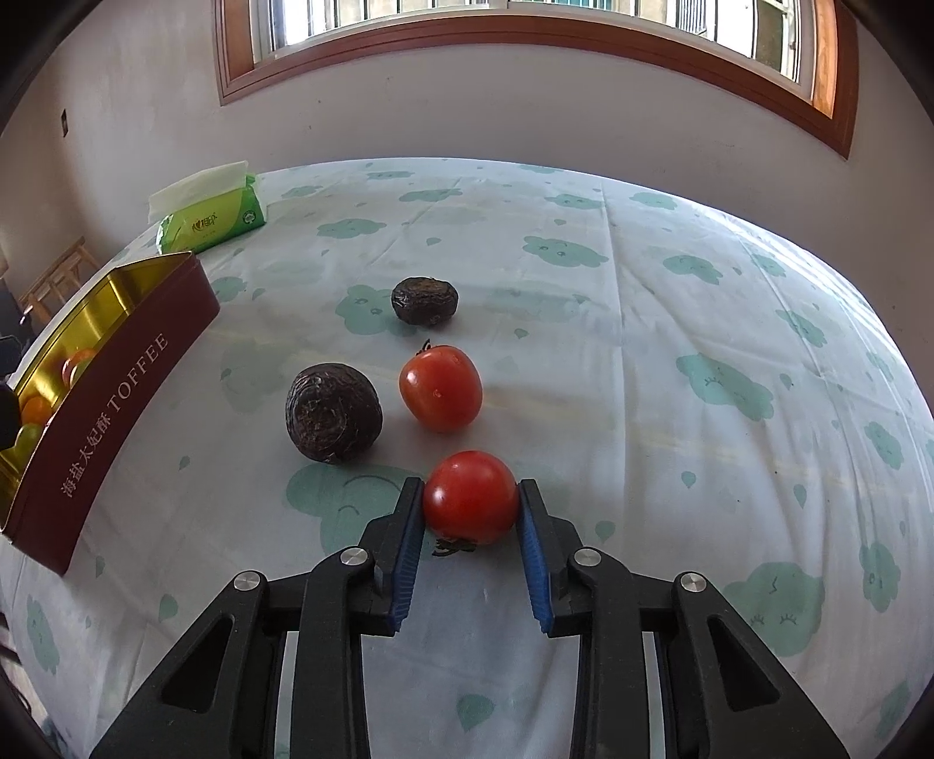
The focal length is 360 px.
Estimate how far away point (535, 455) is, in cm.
14.2
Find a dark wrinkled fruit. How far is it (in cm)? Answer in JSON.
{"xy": [332, 404], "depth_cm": 12.7}
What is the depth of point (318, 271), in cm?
23.9
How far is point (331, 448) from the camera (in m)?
0.127
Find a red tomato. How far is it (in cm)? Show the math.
Position in the image: (471, 494)
Edge pixels: (422, 497), (518, 497)
Apparent size = 518 − 422 = 96 px
Actual size ≈ 3.0 cm
Depth = focal length × actual size ÷ apparent size = 360 × 3.0 ÷ 96 = 11.2 cm
